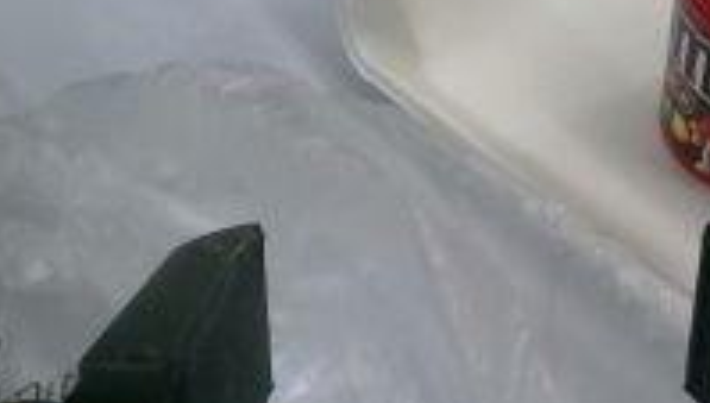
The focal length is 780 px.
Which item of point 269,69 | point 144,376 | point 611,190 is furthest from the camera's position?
point 269,69

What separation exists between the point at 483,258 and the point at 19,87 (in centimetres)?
21.0

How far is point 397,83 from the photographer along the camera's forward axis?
0.27 meters

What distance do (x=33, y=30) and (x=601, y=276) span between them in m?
0.27

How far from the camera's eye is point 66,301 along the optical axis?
0.24m

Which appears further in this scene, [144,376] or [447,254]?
[447,254]

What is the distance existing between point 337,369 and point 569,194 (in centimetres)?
9.0

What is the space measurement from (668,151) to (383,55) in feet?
0.33

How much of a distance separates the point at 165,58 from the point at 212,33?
21 mm

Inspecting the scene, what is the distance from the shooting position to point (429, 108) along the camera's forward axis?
0.883 ft

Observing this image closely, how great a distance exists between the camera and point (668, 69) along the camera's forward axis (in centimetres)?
22.1

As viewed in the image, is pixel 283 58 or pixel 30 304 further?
pixel 283 58

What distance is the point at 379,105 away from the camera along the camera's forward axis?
28.2 centimetres

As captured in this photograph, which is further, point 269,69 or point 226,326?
point 269,69

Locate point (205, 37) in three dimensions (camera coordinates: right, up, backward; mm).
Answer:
(-59, 65, -325)

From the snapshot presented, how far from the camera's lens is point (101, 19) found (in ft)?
1.14

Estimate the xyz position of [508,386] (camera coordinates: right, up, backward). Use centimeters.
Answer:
(4.2, -5.1, -20.6)

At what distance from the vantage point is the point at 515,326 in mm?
217

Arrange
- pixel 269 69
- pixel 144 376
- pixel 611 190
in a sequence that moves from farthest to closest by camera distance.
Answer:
pixel 269 69 → pixel 611 190 → pixel 144 376

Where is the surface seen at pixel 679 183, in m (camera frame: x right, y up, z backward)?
(0.101, 0.006, -0.232)

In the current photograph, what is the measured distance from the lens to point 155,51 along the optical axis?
328 millimetres

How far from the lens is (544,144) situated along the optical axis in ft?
0.83

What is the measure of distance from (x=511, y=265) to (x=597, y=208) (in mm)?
33
